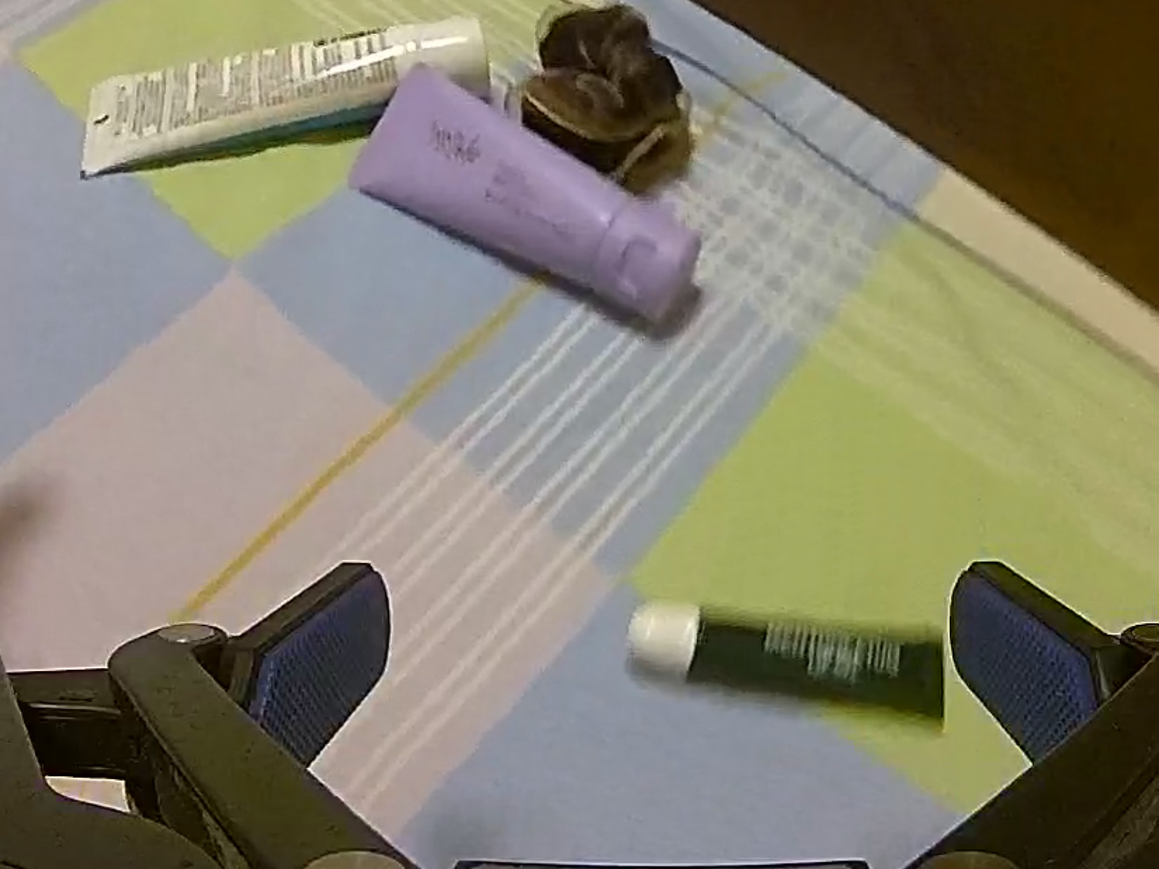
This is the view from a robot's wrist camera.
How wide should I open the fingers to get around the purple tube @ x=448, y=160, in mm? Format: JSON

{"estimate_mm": 34}

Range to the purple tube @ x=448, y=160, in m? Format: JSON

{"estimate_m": 0.308}

